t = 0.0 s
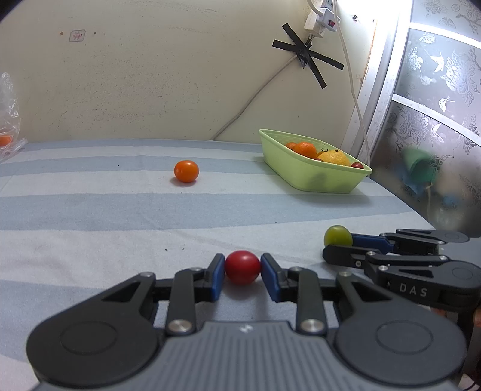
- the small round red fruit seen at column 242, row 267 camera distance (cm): 14.4
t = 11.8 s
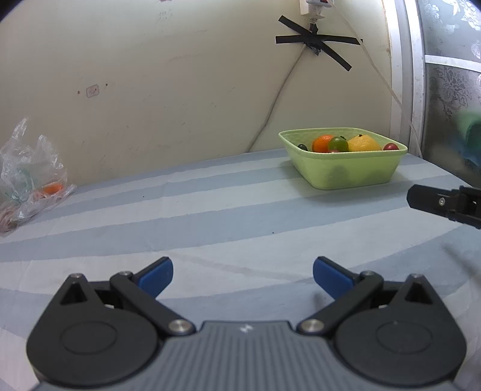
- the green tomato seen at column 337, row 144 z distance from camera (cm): 28.0
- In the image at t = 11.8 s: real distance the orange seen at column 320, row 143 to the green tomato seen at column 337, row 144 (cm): 3.6
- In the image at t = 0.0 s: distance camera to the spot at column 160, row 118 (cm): 42.4
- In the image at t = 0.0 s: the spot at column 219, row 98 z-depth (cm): 45.1
